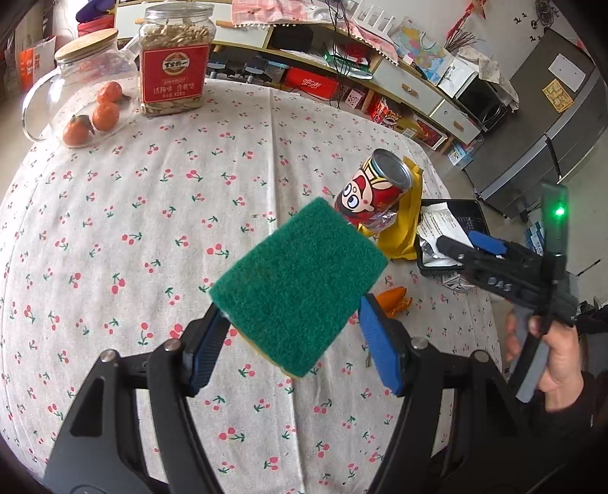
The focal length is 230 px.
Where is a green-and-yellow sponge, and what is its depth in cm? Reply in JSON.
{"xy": [298, 286], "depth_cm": 10.4}
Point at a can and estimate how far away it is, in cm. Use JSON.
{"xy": [376, 186], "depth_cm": 20.4}
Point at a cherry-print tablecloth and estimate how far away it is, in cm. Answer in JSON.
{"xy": [151, 227], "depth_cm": 17.7}
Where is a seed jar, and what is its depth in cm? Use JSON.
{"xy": [173, 61], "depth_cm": 18.1}
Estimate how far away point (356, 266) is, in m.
0.118
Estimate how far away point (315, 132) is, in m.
0.327
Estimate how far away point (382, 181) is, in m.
0.197
